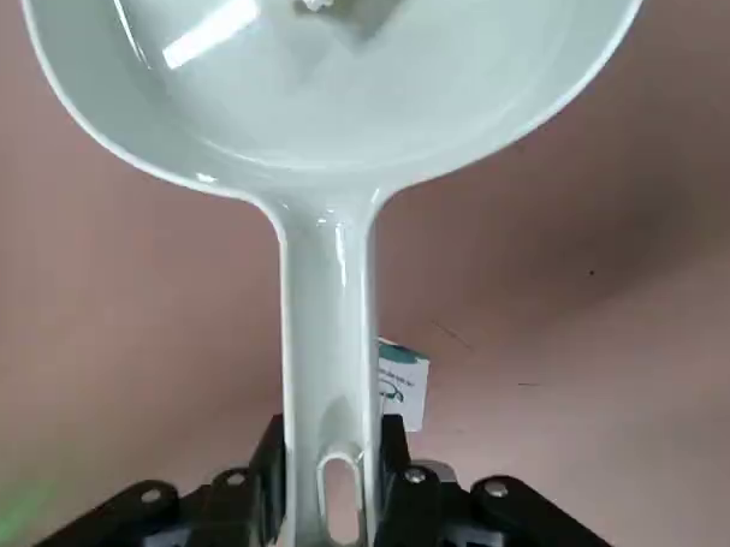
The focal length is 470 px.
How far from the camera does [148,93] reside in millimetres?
188

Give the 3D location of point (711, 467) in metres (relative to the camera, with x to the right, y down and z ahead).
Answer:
(0.269, 0.150, 0.359)

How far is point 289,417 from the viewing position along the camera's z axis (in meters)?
0.136

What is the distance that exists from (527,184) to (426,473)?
0.870 ft

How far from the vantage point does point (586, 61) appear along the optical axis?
0.141m

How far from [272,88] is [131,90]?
0.180 feet

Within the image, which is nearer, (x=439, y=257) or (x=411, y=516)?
(x=411, y=516)

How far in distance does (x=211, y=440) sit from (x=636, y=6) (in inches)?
16.85

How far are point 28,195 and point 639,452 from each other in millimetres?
539

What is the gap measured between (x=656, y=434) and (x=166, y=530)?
0.381 meters

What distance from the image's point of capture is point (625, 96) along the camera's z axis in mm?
305

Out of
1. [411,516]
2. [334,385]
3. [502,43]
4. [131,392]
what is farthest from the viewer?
[131,392]

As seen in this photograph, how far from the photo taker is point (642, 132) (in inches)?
12.15

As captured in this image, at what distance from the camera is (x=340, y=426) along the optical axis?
139 millimetres

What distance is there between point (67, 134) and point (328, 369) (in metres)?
0.348

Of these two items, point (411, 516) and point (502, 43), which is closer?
point (411, 516)

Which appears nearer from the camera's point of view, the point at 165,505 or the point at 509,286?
the point at 165,505

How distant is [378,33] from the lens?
0.194 meters

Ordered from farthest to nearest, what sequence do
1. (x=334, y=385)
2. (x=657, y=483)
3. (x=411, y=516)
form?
1. (x=657, y=483)
2. (x=334, y=385)
3. (x=411, y=516)

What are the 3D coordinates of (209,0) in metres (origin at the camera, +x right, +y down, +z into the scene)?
(-0.066, -0.116, 0.195)

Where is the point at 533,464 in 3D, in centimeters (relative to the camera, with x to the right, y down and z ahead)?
(13.8, 15.7, 38.1)

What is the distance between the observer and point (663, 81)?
29.9 cm

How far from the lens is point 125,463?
1.453 ft
